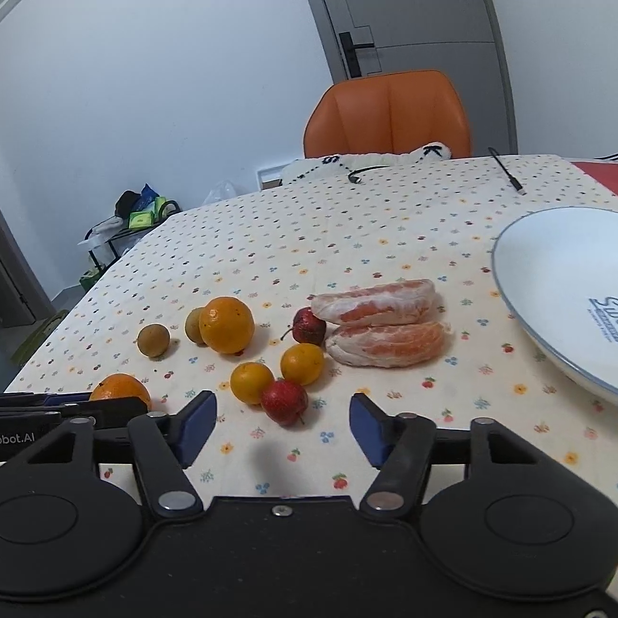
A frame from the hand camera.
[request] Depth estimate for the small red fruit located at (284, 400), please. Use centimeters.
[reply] Approx. 17.9 cm
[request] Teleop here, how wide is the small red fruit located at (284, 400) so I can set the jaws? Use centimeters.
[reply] Approx. 2.3 cm
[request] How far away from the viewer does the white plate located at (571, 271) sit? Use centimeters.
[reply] Approx. 19.8 cm
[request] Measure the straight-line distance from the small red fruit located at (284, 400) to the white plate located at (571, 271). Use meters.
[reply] Approx. 0.228 m
